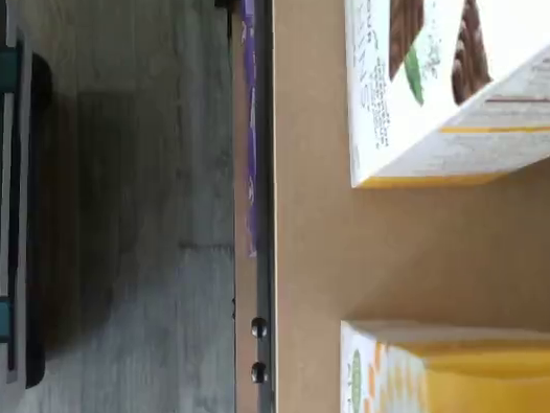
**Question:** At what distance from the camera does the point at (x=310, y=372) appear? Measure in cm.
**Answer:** Looking through the camera, the point at (x=310, y=372) is about 23.7 centimetres away.

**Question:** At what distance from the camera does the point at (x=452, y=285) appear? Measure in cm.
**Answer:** Looking through the camera, the point at (x=452, y=285) is about 24.6 centimetres away.

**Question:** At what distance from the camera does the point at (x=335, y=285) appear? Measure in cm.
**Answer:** Looking through the camera, the point at (x=335, y=285) is about 24.2 centimetres away.

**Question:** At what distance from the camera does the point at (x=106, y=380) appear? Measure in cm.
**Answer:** Looking through the camera, the point at (x=106, y=380) is about 92.4 centimetres away.

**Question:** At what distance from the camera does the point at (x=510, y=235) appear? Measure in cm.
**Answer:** Looking through the camera, the point at (x=510, y=235) is about 25.0 centimetres away.

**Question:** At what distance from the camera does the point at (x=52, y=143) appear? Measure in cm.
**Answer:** Looking through the camera, the point at (x=52, y=143) is about 96.3 centimetres away.

